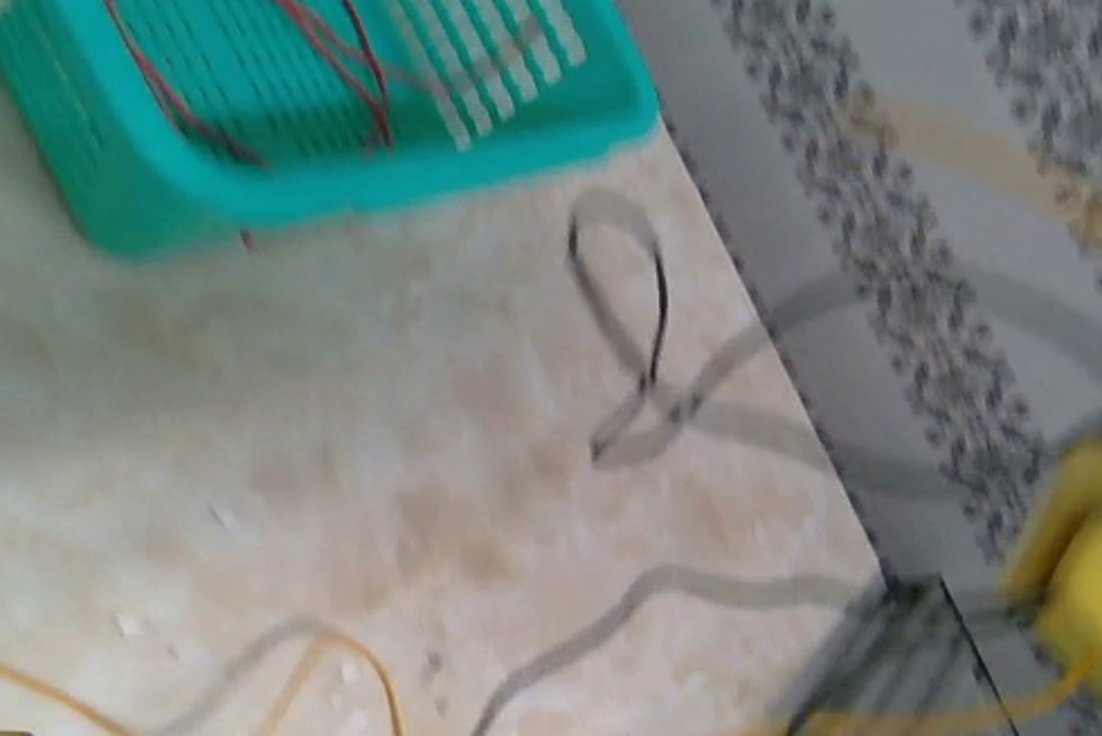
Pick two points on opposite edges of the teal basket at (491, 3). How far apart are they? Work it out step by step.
True size ≈ 25.6 cm
Edges: (7, 84), (651, 84)
Apparent size = 651 − 7 = 644 px
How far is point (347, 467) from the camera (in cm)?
35.3
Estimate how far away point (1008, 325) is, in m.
0.585
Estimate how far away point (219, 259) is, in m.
0.345
